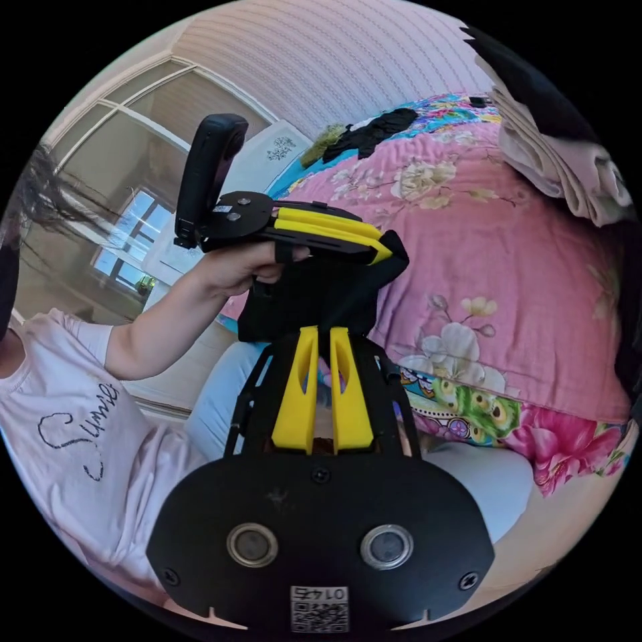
how far away is the point at column 199, row 364 from the camera in this shot
In cm, please. Tell me briefly.
Close to 151.8 centimetres.

how far away is the point at column 169, row 406 from the camera in this shot
In cm, please. Tell me briefly.
Close to 136.5 centimetres.

how far away is the point at column 191, row 440 from the camera in this shot
In cm, please. Tell me briefly.
Close to 33.0 centimetres.

how far away is the point at column 471, row 394 from the camera in this shot
In cm, please. Tell me briefly.
Close to 17.9 centimetres.

how far away is the point at column 283, row 163 from the camera in this shot
In cm, please. Tell me briefly.
Close to 141.6 centimetres.

how far away is the point at column 474, row 372 from the camera in this shot
In cm, please. Tell me briefly.
Close to 18.0 centimetres.

Please compute the straight-line distance between the point at column 191, row 440 and the point at column 474, row 372. In cm, please. Tell me briefly.
Roughly 56.2 centimetres in a straight line.

